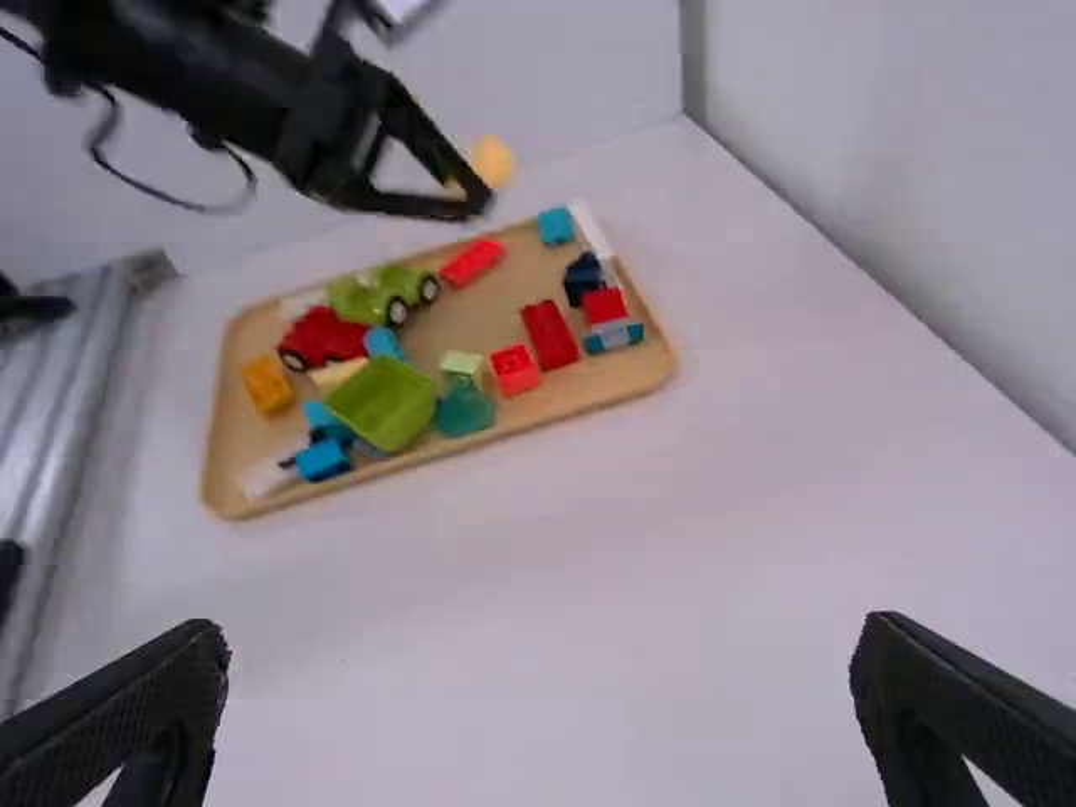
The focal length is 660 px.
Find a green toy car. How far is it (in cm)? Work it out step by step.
Location: (397, 286)
Endpoints: (327, 295), (437, 295)
Size in pixels = 437 - 327 = 110 px
Actual size ≈ 10.1 cm
Depth = focal length * actual size / size in pixels = 660 * 10.1 / 110 = 60.6 cm
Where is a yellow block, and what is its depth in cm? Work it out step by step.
Location: (266, 385)
Endpoints: (248, 394), (285, 375)
Size in pixels = sqrt((285 - 248)^2 + (394 - 375)^2) = 42 px
Actual size ≈ 3.5 cm
Depth = focal length * actual size / size in pixels = 660 * 3.5 / 42 = 55.0 cm
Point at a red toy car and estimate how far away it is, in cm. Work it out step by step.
Location: (320, 340)
Endpoints: (278, 346), (361, 326)
Size in pixels = sqrt((361 - 278)^2 + (346 - 326)^2) = 85 px
Actual size ≈ 7.5 cm
Depth = focal length * actual size / size in pixels = 660 * 7.5 / 85 = 58.2 cm
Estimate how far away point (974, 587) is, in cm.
36.2
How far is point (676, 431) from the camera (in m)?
0.473
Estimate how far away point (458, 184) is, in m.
0.363
